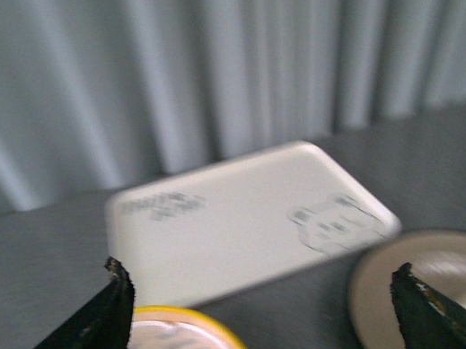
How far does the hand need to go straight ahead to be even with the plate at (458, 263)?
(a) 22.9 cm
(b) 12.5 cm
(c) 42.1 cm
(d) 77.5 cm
(a)
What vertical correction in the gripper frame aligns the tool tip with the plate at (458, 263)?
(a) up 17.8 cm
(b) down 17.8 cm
(b)
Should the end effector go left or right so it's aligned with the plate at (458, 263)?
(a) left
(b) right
(b)
